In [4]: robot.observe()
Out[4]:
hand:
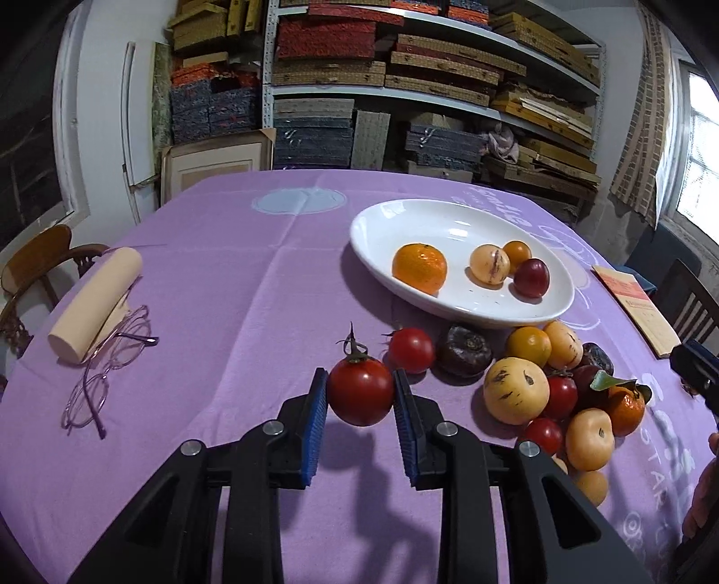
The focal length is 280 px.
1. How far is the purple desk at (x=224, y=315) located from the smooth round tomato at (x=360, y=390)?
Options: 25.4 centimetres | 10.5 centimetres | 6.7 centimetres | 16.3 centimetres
16.3 centimetres
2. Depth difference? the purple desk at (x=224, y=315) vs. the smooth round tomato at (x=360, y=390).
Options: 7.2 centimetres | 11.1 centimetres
11.1 centimetres
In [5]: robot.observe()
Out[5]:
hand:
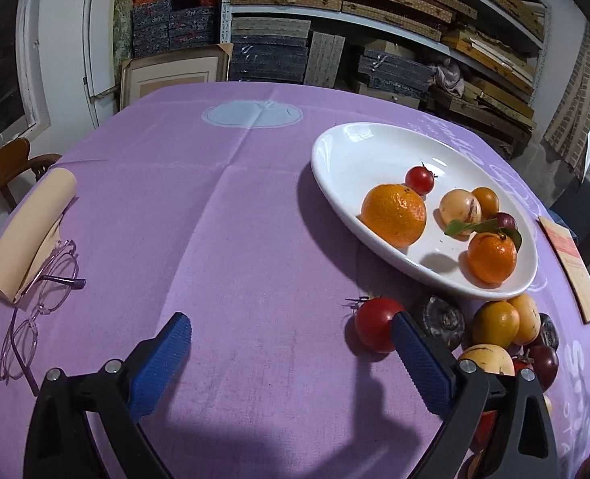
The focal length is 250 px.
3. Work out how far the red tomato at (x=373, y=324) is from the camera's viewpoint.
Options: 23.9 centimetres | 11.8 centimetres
11.8 centimetres
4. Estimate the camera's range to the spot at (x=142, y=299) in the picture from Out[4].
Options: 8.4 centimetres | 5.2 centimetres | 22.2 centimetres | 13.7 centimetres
22.2 centimetres
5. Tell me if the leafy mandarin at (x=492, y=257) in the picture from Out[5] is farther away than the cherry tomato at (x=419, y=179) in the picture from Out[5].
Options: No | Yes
No
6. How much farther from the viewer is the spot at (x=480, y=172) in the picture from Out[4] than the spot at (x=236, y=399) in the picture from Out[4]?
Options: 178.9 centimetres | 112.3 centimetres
112.3 centimetres
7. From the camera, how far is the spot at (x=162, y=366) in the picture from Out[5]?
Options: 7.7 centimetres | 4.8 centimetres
7.7 centimetres
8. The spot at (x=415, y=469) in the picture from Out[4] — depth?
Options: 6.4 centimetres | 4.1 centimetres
6.4 centimetres
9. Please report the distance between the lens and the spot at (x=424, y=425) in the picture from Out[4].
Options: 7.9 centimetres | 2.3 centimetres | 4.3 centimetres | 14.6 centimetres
7.9 centimetres
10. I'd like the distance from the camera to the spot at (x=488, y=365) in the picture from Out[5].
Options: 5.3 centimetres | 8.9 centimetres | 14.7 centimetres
8.9 centimetres
